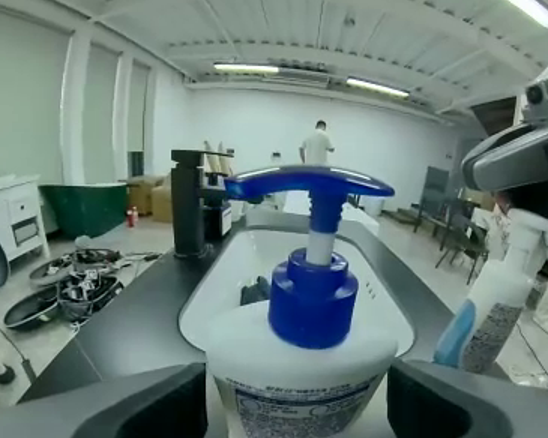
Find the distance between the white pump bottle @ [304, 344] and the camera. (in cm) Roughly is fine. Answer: Looks like 8 centimeters.
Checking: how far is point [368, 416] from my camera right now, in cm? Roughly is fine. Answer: I'd estimate 13 centimeters.
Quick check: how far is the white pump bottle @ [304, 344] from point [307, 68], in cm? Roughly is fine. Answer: Close to 493 centimeters.
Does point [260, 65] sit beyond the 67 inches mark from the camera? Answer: Yes.
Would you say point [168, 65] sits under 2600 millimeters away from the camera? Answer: No.
